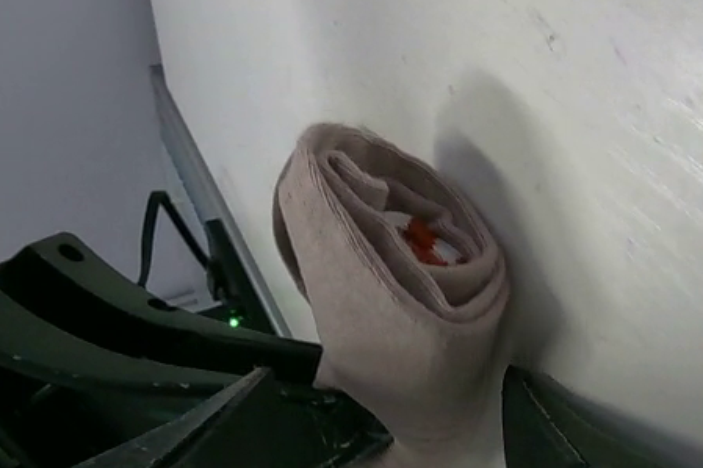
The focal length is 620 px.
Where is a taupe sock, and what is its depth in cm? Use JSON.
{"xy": [406, 326], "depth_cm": 12.5}
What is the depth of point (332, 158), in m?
0.129
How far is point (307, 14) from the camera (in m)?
0.199
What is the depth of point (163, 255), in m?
0.675
